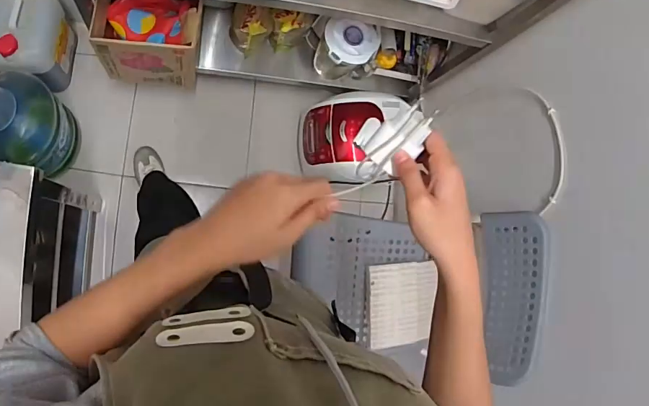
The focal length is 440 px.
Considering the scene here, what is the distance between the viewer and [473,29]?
3.071ft

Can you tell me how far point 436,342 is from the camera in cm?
41.4

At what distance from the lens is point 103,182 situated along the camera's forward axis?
1280mm

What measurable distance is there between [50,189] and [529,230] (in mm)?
1076

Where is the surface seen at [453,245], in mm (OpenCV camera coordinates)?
(111, 38, 367)

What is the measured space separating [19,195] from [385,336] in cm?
85.1

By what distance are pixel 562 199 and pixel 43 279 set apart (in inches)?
44.34

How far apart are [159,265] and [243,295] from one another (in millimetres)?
138

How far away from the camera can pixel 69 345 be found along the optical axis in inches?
12.77

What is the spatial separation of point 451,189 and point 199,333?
0.757 ft

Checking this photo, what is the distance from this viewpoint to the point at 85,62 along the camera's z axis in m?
1.312

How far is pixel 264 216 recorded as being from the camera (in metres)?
0.369

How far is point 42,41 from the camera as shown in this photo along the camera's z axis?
96.1 centimetres

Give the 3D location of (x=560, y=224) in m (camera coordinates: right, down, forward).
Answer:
(0.468, 0.060, 0.785)

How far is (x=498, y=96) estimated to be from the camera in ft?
3.106

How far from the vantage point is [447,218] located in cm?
36.6

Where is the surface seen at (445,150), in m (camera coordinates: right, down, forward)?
(0.107, -0.043, 0.377)
